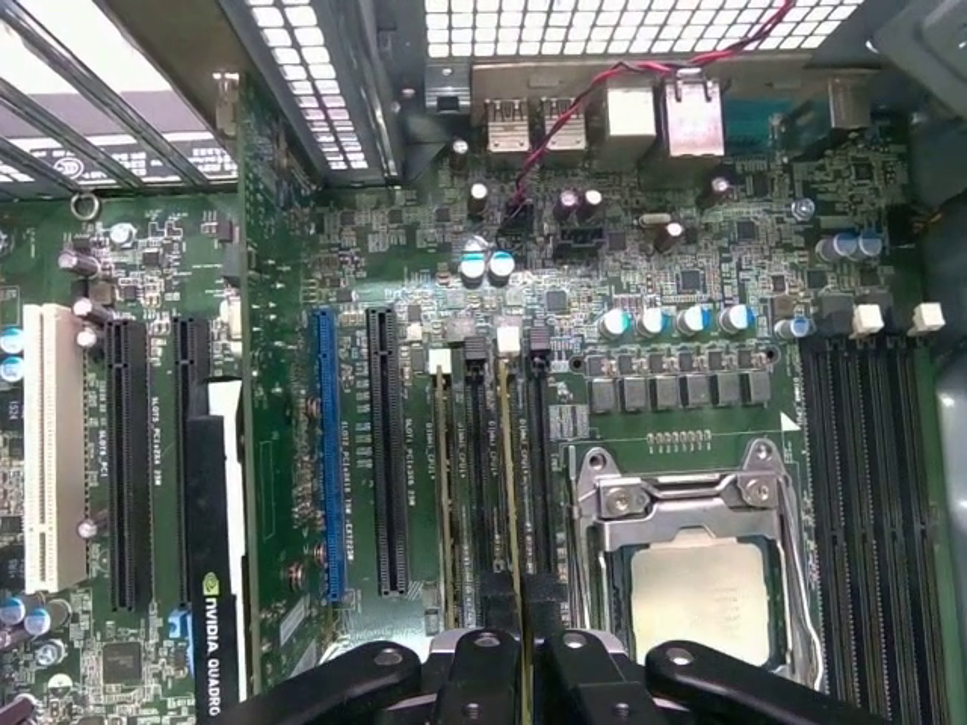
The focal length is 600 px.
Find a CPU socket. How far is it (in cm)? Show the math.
Pixel: (704, 567)
Edges: (573, 574), (802, 561)
Size in the image = sqrt((802 - 573)^2 + (574 - 561)^2) = 229 px
True size ≈ 7.5 cm
Distance from the camera = focal length * true size / size in the image = 600 * 7.5 / 229 = 19.7 cm
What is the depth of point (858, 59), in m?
0.175
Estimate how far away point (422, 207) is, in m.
0.200
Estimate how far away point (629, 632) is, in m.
0.188
